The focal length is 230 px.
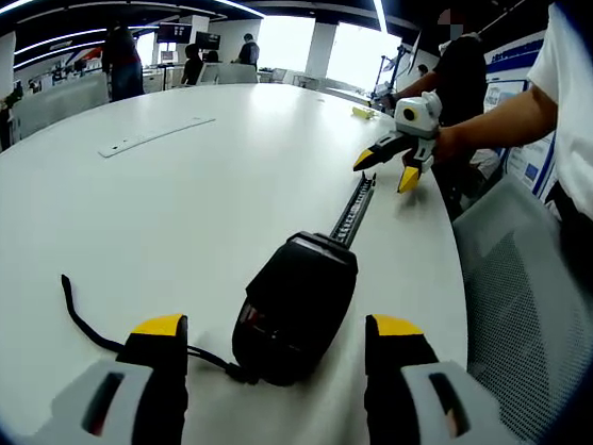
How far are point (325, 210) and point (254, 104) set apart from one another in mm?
623

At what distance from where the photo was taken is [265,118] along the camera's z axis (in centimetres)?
57.9

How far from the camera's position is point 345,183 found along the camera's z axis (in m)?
0.357

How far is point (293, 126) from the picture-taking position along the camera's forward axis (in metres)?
0.567

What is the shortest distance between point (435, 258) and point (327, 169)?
0.757 ft

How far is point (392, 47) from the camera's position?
3.730m

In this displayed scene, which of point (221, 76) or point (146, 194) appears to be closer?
point (146, 194)

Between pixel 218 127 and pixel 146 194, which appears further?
pixel 218 127

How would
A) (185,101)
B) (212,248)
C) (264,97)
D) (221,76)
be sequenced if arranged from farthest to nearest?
(221,76)
(264,97)
(185,101)
(212,248)

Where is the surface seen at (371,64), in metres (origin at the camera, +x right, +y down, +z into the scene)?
(1.841, -3.763, 4.180)

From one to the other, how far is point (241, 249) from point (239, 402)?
0.134 meters

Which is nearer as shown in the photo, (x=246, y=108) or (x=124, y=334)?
(x=124, y=334)

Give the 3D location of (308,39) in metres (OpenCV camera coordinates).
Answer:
(0.365, -4.715, 4.381)

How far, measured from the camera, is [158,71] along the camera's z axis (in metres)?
2.290

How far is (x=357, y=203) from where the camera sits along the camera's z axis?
29.3cm

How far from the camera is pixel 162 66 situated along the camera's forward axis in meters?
2.282

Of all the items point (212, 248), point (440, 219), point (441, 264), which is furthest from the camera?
point (440, 219)

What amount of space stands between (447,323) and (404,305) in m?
0.060

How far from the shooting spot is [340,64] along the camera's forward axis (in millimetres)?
4480

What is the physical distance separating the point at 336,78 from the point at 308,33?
5.028 ft

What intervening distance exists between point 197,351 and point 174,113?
619 millimetres

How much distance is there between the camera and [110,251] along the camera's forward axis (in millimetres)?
155

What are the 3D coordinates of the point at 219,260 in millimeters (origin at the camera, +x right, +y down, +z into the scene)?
(-67, 33, 186)
